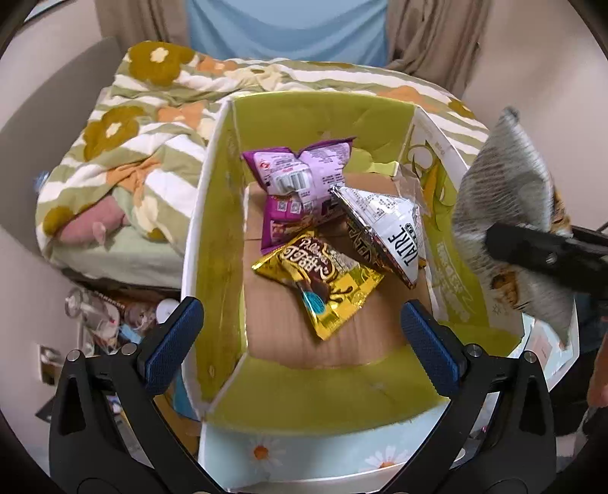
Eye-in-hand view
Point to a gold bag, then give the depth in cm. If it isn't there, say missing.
(323, 281), 21 centimeters
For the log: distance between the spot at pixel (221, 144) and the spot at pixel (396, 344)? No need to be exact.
28 centimeters
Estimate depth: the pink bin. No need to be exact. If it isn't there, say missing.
missing
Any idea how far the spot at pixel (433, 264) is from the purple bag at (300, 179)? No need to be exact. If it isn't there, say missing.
19 centimeters
